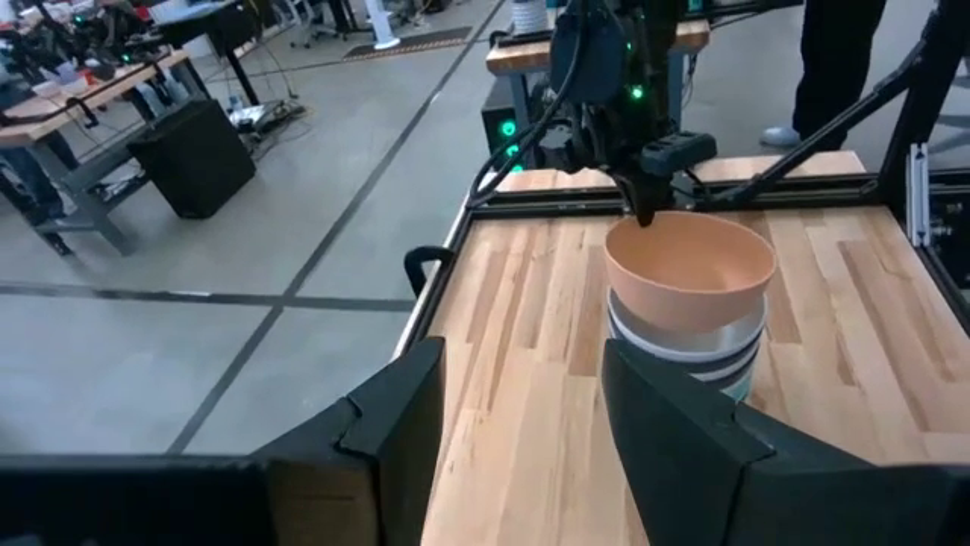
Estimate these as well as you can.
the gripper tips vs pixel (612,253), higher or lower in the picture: lower
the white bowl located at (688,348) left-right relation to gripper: right
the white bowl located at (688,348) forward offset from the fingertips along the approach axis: 29.9 cm
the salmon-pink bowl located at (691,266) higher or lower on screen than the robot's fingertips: higher
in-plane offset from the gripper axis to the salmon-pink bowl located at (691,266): 18.6 cm right, 9.7 cm down
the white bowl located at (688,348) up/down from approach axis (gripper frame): 15.6 cm down
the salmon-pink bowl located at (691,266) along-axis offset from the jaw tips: 35.5 cm
